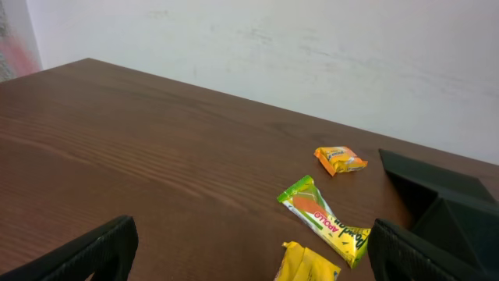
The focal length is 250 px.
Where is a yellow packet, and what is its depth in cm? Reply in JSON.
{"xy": [307, 264], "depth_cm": 24.5}
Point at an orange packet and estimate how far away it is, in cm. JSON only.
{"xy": [338, 159], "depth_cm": 42.4}
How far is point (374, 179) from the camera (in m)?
0.442
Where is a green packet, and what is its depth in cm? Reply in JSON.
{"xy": [323, 216], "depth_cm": 30.4}
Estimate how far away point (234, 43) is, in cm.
60.7
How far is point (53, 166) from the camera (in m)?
0.324
